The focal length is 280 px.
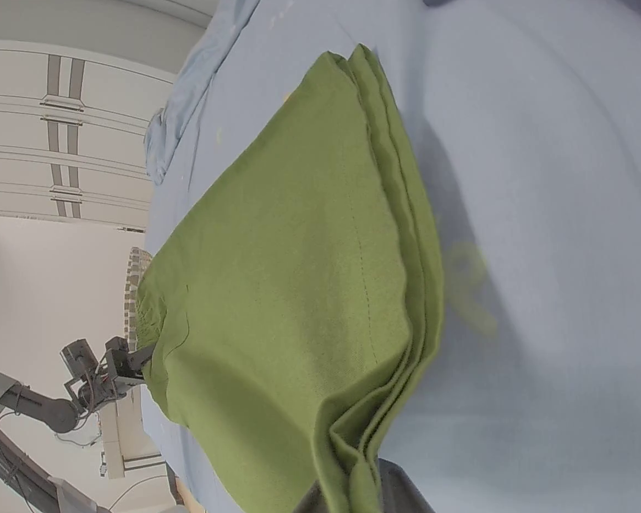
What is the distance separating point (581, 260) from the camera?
0.068 metres

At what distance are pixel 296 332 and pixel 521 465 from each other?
0.413ft

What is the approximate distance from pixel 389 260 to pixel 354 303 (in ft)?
0.087

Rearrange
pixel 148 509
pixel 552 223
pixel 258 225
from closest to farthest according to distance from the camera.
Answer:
pixel 552 223 → pixel 258 225 → pixel 148 509

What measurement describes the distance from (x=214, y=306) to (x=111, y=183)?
208.3 centimetres

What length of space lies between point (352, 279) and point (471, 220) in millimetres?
58

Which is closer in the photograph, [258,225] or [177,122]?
[258,225]

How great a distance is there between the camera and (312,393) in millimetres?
136

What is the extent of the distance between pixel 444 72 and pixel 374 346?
0.451 ft

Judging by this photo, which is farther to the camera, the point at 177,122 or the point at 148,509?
the point at 148,509

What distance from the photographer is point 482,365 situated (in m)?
0.086

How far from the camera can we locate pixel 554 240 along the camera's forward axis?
76 mm

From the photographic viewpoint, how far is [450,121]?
0.119 m

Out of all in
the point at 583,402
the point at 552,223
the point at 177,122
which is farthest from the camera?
the point at 177,122

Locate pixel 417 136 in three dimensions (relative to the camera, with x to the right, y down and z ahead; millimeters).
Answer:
(45, -59, 131)

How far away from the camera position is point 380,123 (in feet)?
0.462

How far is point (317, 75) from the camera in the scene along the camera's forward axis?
0.620ft

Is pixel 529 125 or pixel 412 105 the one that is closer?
pixel 529 125

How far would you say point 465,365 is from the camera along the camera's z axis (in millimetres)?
91

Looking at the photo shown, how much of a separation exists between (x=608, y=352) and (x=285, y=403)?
15.7 centimetres

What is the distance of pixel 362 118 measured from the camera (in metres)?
0.146

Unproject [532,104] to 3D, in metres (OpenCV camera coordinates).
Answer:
(0.079, -0.064, 0.090)

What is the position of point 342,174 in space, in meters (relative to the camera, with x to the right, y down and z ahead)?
(0.011, -0.043, 0.151)
